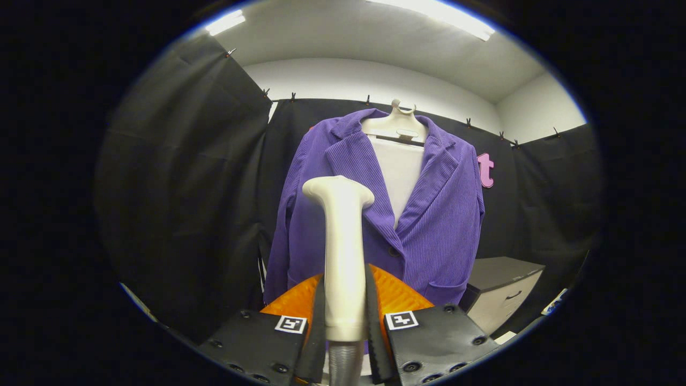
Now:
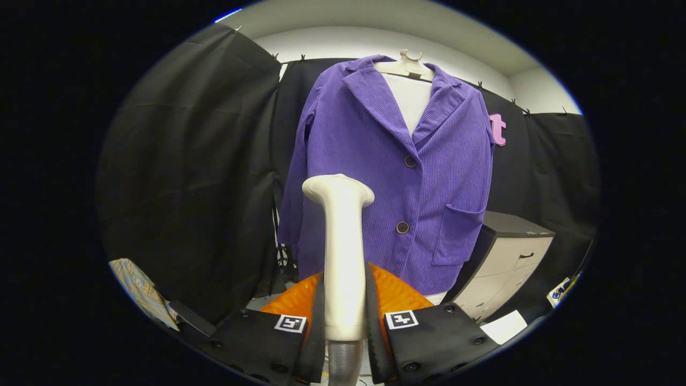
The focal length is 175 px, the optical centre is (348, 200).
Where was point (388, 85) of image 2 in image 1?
[377, 157]
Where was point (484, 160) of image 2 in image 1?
[472, 232]
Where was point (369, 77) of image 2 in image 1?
[356, 148]
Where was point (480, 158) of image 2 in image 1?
[468, 232]
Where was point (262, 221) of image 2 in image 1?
[247, 270]
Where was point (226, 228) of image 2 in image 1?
[212, 275]
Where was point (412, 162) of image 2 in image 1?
[396, 252]
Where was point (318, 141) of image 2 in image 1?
[299, 228]
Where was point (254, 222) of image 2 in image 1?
[240, 271]
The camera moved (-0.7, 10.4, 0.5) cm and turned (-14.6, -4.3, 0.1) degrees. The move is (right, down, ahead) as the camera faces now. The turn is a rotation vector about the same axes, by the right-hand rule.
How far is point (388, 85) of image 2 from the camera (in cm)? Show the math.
Match in image 1: (377, 157)
Lens distortion: too large to triangulate
Depth: about 29.9 cm
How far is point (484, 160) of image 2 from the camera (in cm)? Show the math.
Match in image 1: (472, 232)
Lens distortion: too large to triangulate
Depth: about 28.9 cm
